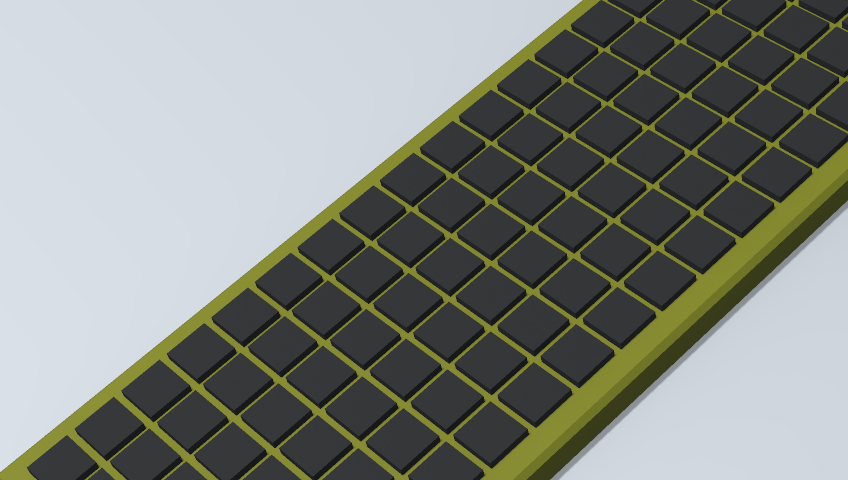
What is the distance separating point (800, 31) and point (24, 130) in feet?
0.953

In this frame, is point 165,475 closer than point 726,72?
Yes

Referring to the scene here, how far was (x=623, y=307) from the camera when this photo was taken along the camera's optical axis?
575 millimetres

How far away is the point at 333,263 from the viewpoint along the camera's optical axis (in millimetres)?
608

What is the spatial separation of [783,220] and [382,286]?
0.131 metres

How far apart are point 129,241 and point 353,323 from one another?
107mm

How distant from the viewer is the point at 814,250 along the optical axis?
1.965 feet

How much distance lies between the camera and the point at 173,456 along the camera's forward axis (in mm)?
567

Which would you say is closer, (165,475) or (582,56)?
(165,475)

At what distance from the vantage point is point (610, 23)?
0.660 meters

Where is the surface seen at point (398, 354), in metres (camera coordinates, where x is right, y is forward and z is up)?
(-0.008, 0.578, -0.036)

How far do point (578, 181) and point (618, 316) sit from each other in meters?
0.060

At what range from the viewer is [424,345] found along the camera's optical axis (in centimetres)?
58.3

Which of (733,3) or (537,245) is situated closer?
(537,245)

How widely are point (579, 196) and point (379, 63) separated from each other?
117 millimetres

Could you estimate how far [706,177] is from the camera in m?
0.605

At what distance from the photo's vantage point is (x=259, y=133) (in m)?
0.678

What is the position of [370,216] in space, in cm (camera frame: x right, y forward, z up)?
(-1.8, 61.9, 0.8)

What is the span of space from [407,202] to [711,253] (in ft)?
0.346

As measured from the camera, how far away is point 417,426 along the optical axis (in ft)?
1.834

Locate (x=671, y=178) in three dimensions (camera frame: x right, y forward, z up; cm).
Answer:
(8.1, 60.7, 2.0)
